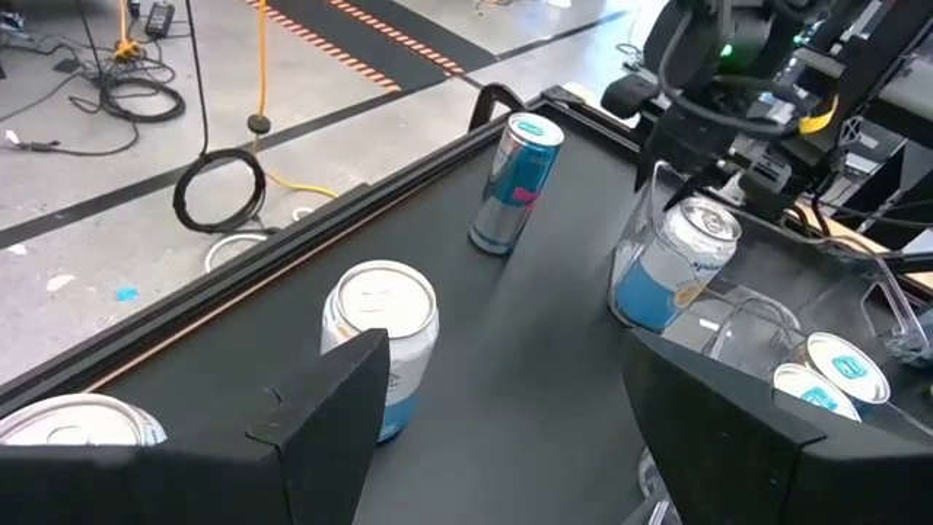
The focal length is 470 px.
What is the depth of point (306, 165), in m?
1.89
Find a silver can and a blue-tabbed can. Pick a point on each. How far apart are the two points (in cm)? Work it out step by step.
Silver can: pixel (381, 298), depth ~ 26.0 cm
Blue-tabbed can: pixel (532, 136), depth ~ 41.5 cm
Difference in the image plane ~ 16.8 cm
Depth difference = 41.5 - 26.0 = 15.5 cm
Straight-line distance = sqrt(difference in the image plane**2 + depth difference**2) = sqrt(16.8**2 + 15.5**2) = 22.9 cm
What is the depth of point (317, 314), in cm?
39.4
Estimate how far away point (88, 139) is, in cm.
165.8
